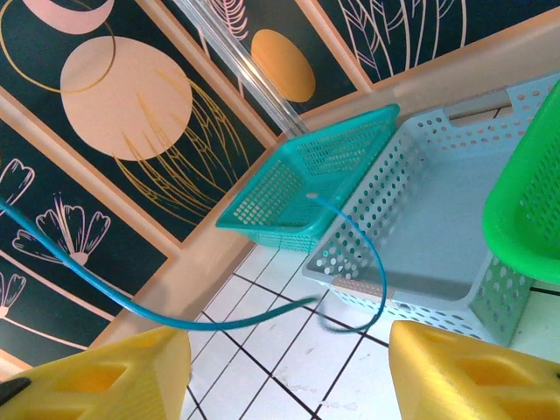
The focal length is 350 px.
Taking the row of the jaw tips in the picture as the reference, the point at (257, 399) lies below it.
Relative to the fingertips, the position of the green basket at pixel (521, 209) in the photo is higher.
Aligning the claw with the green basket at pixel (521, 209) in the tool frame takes 18.7 cm to the right and 4.4 cm down.
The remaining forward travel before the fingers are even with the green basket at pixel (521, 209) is 17.4 cm.
